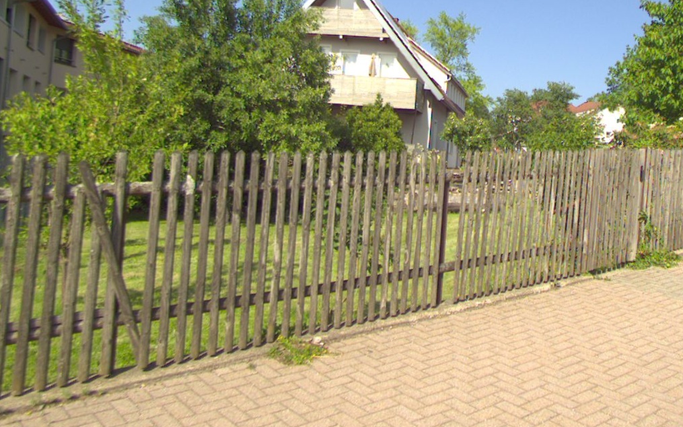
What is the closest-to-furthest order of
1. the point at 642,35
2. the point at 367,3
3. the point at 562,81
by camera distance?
the point at 642,35 < the point at 367,3 < the point at 562,81

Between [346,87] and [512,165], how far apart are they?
26924mm

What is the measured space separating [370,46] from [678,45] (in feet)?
66.5

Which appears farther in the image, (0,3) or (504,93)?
(504,93)

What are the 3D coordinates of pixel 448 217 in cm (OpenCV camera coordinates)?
(87, 3, 535)

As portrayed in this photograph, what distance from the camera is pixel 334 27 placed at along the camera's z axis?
3380 cm

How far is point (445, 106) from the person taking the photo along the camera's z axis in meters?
38.4

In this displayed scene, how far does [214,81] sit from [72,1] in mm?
12031

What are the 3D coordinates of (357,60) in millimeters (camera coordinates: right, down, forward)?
(886, -7738, 34584)

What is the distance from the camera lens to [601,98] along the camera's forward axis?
226 ft

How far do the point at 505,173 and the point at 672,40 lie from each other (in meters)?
11.4

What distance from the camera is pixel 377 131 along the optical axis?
2337 cm

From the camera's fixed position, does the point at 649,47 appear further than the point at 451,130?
No

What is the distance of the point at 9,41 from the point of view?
100ft

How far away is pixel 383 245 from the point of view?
45.1 ft

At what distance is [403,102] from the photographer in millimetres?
31280

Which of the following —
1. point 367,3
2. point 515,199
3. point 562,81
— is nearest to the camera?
point 515,199

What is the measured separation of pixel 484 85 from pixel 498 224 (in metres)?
62.1

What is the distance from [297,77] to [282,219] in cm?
1543

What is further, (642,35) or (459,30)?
(459,30)

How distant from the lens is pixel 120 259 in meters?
10.6

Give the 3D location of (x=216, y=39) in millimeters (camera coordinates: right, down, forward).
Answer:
(-3442, -4684, 18786)

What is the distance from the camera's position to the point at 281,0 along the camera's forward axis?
62.2 feet
